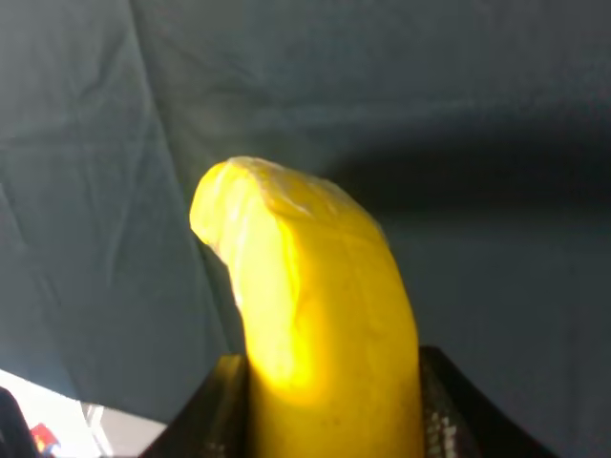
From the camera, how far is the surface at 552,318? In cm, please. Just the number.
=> 23.2
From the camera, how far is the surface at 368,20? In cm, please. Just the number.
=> 23.1
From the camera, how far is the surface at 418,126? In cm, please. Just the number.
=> 23.4
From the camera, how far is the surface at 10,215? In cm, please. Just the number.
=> 46.0
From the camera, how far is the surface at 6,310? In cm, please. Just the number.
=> 54.3
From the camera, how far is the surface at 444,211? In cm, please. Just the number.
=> 24.2
